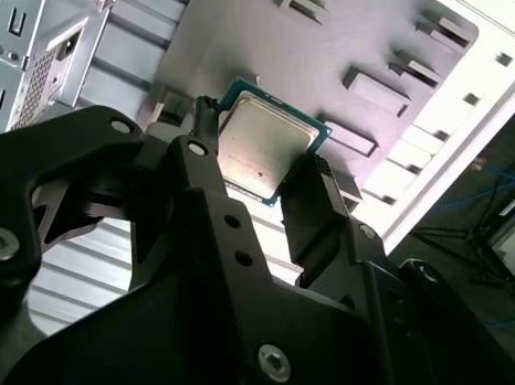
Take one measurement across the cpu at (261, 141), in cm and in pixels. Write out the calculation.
True size ≈ 3.4 cm
Edge pixels: (236, 187), (284, 102)
Apparent size = √((284 − 236)² + (187 − 102)²) = 98 px
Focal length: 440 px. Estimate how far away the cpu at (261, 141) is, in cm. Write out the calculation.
Distance from the camera = focal length × true size ÷ apparent size = 440 × 3.4 ÷ 98 = 15.3 cm
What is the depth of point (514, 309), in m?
1.682
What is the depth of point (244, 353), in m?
0.062
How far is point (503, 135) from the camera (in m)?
1.328
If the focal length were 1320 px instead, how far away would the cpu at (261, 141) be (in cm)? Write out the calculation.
Distance from the camera = focal length × true size ÷ apparent size = 1320 × 3.4 ÷ 98 = 45.8 cm
